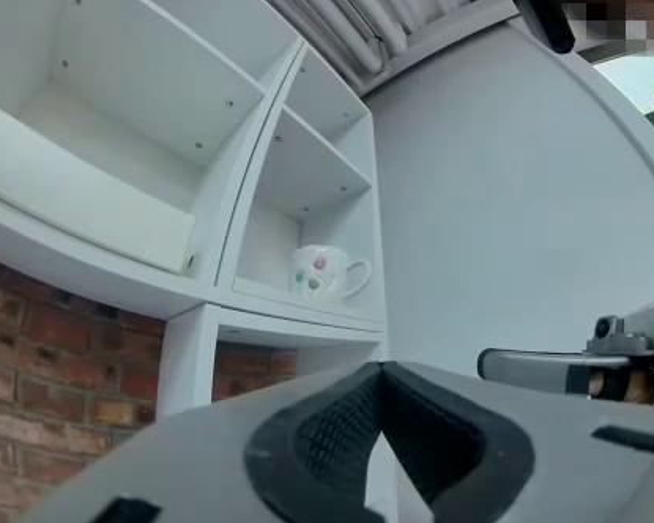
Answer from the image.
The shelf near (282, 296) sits twenty-eight centimetres from the camera.
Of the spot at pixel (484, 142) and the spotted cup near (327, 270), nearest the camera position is the spotted cup near (327, 270).
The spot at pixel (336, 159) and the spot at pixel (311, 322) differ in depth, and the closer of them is the spot at pixel (311, 322).
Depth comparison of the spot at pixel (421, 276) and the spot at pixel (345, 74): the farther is the spot at pixel (345, 74).
